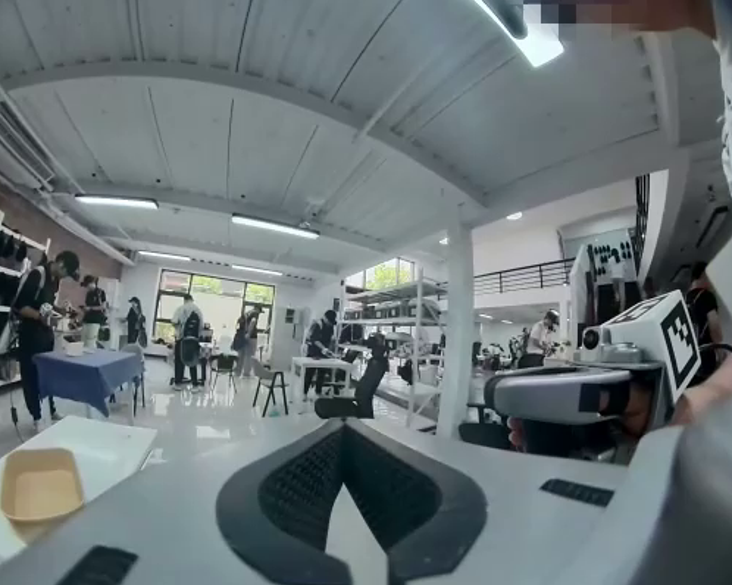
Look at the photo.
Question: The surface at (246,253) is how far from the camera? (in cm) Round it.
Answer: ~440 centimetres

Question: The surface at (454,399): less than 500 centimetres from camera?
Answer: Yes

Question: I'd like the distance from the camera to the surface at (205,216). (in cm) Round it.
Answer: ~304 centimetres

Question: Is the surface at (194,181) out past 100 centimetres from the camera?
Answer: Yes

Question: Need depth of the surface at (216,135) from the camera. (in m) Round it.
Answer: ~1.61 metres

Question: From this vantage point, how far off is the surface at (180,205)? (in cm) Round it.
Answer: ~233 centimetres

